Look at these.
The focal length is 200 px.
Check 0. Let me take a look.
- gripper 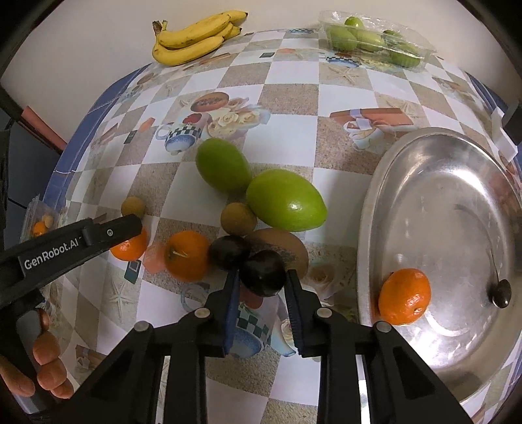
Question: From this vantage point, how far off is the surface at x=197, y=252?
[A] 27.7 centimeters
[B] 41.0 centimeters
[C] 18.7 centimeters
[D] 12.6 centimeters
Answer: [D] 12.6 centimeters

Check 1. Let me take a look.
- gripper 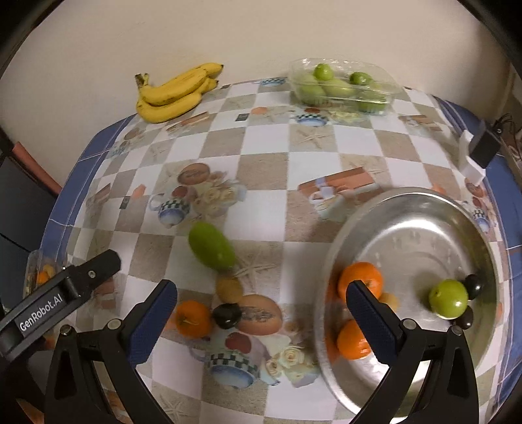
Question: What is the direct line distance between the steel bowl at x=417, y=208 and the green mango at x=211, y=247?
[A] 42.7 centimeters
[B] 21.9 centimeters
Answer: [B] 21.9 centimeters

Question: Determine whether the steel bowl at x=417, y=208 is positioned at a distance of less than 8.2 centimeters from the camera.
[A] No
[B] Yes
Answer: [A] No

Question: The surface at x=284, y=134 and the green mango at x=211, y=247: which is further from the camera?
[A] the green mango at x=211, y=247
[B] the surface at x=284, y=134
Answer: [B] the surface at x=284, y=134

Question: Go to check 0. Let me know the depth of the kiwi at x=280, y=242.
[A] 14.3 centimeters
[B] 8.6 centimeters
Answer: [A] 14.3 centimeters

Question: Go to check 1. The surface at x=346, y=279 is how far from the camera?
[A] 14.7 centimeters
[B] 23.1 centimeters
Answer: [A] 14.7 centimeters

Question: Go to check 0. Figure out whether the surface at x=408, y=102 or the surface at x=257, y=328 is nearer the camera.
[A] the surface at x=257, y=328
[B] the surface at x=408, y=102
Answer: [A] the surface at x=257, y=328

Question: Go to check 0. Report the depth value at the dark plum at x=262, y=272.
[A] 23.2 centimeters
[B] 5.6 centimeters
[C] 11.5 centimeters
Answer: [C] 11.5 centimeters

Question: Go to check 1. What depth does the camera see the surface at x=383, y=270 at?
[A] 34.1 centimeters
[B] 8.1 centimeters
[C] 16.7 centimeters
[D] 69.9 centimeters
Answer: [C] 16.7 centimeters

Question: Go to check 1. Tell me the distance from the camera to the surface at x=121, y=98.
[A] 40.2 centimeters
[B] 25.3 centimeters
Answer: [A] 40.2 centimeters

